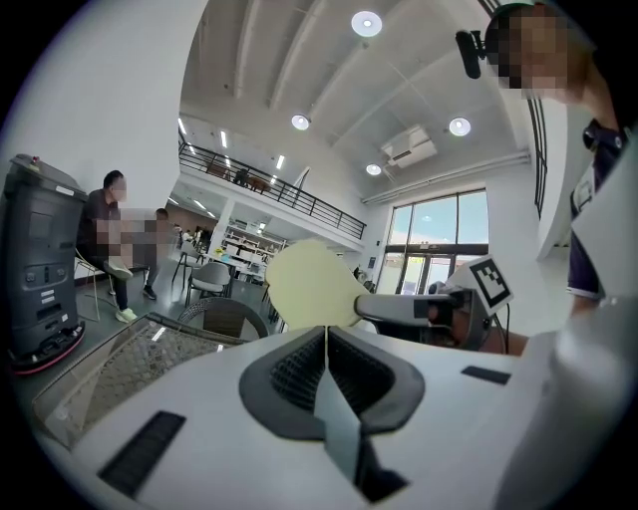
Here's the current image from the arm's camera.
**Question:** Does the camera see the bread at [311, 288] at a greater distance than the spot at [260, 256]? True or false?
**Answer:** False

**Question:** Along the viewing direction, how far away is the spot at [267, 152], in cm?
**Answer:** About 519.2cm

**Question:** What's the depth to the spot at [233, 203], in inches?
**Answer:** About 161.2in

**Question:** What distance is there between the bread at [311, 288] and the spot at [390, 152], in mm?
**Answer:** About 5568mm

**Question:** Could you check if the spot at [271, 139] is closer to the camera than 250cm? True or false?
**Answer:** False

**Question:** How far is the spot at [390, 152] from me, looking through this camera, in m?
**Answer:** About 4.044m

